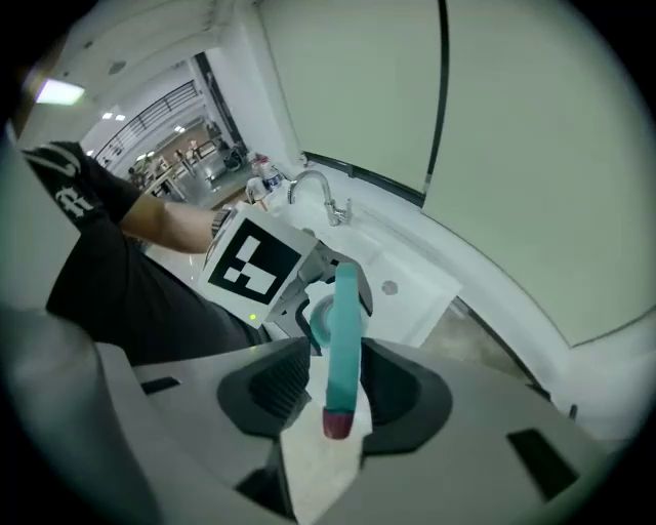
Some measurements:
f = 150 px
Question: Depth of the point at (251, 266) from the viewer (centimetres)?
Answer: 10 cm

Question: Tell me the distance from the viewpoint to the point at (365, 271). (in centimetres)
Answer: 52 cm

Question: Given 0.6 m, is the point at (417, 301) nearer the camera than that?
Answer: Yes

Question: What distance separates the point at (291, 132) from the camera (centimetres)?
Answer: 171 cm

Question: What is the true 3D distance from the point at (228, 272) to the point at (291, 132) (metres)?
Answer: 2.44 m

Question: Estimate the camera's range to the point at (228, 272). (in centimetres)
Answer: 10 cm

